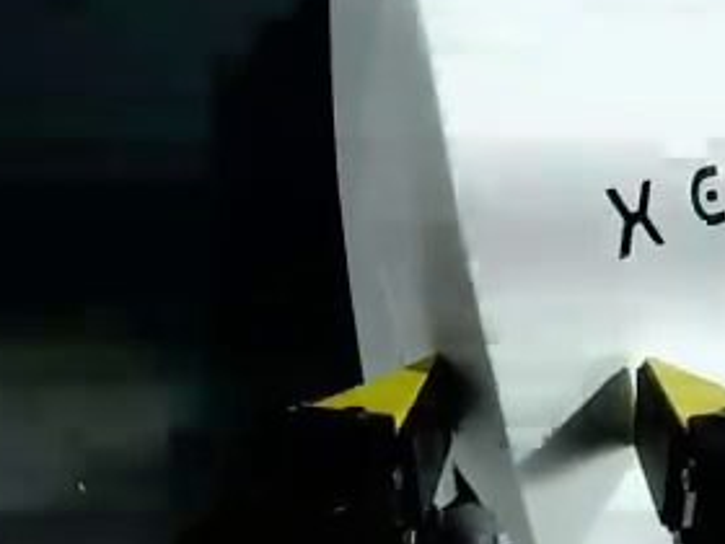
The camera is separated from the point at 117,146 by 12.9 cm.
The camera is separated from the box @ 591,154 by 10.4 cm.
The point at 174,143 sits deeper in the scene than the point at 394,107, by 2.3 cm.
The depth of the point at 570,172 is 10.2 cm.
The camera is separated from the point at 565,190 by 10.1 cm.
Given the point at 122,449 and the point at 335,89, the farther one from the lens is the point at 122,449.
